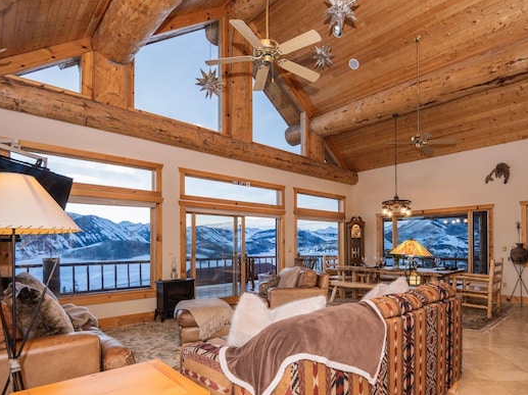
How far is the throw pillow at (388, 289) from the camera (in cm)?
263.9
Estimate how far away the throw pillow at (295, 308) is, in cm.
199.1
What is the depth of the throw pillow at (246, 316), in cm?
198.2
